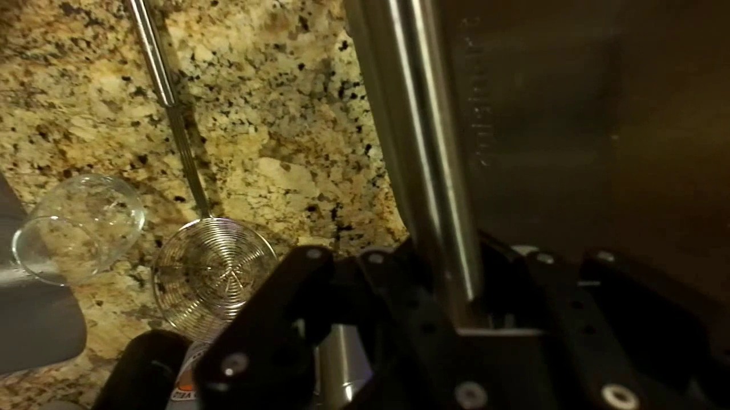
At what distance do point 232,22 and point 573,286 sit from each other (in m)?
0.390

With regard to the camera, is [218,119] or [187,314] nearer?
[218,119]

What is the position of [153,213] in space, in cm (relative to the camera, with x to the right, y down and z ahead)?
(-23.6, 0.8, 46.2)

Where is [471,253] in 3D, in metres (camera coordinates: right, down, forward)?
(0.033, 0.015, 0.131)

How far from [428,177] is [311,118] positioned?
33.7cm

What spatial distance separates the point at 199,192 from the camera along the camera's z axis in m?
0.440

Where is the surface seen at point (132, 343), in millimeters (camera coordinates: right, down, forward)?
(-281, 164, 501)

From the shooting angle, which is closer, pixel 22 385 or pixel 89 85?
pixel 89 85

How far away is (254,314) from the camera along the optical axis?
0.324 feet

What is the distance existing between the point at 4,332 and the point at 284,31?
0.497 m

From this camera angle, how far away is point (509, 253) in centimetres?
12.9

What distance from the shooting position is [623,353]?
0.078 metres

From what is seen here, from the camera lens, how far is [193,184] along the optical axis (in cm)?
43.4

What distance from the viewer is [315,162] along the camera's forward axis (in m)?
0.459

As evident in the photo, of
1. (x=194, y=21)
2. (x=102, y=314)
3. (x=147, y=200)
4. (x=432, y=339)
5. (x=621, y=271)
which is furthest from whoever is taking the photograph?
(x=102, y=314)

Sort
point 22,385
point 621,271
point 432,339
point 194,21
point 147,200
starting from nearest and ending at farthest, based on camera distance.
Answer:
point 432,339 < point 621,271 < point 194,21 < point 147,200 < point 22,385

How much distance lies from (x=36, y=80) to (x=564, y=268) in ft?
1.576

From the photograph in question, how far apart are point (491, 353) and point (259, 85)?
388mm

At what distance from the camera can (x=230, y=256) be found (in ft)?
1.619

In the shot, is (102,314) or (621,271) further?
(102,314)

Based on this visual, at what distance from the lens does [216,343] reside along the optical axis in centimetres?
9.1

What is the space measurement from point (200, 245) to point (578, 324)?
0.458 m

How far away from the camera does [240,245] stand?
48.8 cm
